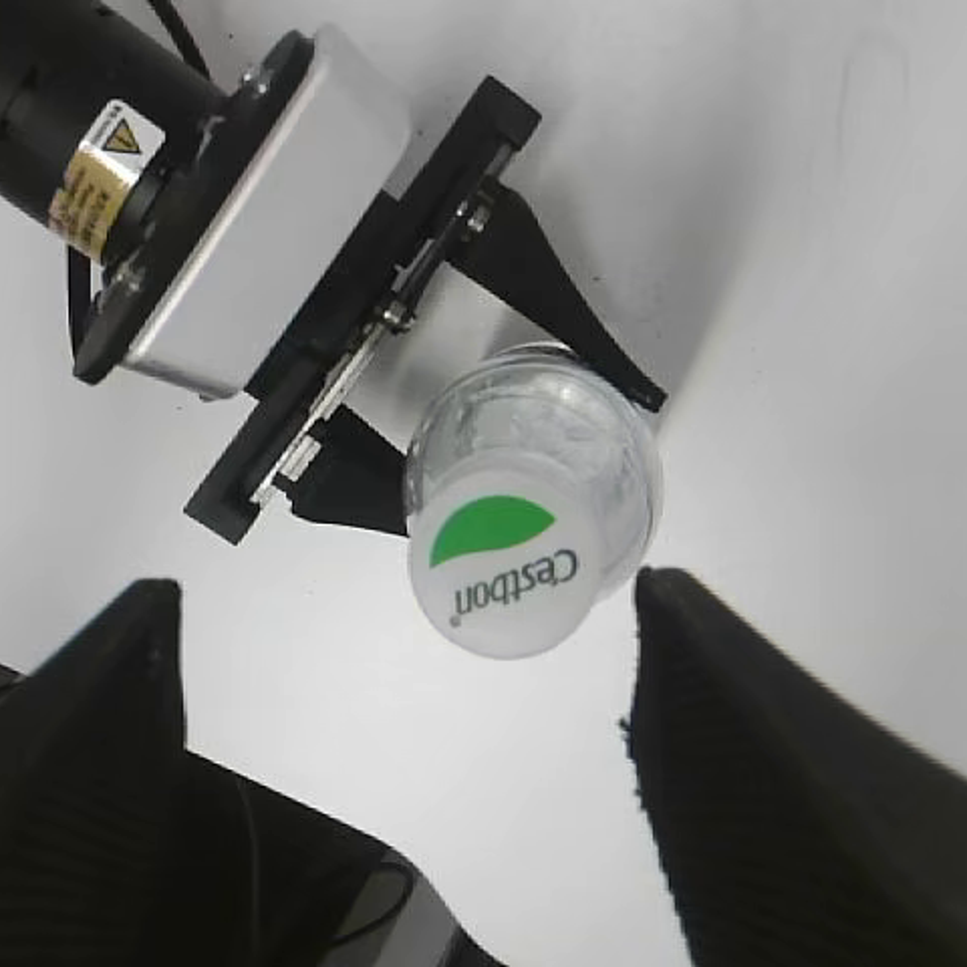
**Question:** Please check if the fingers are aligned to the bottle within 1 cm. Answer yes or no.
**Answer:** No.

**Question:** How far ahead of the fingertips is the bottle, measured along the gripper's pointing direction in centimeters?
**Answer:** 3.6 cm.

**Question:** whats the distance gripper tips -> the white cap
I need it in centimeters.
**Answer:** 3.4 cm.

